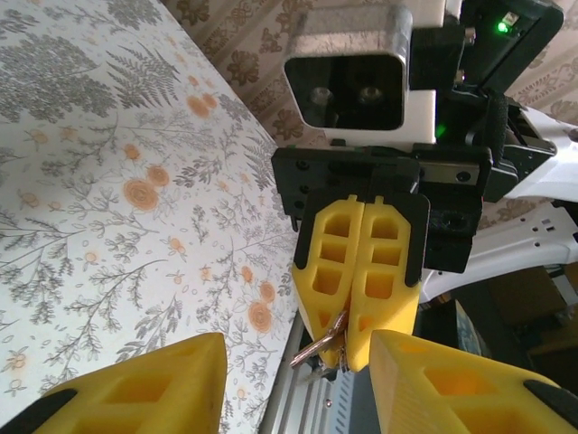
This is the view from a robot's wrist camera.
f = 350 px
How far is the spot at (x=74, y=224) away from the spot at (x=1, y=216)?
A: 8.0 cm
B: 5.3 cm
B

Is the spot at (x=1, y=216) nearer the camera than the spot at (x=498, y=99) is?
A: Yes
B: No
B

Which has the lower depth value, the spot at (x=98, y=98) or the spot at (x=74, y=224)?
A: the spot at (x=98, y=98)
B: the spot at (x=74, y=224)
B

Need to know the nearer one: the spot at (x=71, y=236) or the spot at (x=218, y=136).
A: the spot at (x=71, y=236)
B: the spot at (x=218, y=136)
A

